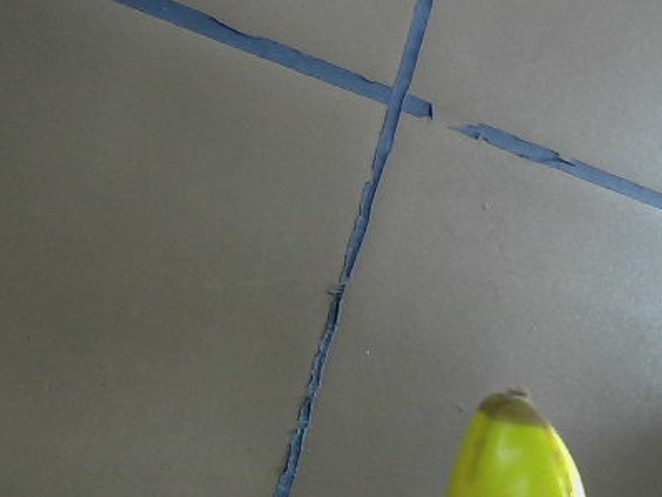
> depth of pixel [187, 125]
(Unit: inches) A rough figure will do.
15
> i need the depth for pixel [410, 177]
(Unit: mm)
435
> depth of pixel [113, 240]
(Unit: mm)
363
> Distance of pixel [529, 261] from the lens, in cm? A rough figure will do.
49
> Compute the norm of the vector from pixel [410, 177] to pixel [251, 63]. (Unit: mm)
112
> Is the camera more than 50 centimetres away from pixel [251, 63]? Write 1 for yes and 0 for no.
0
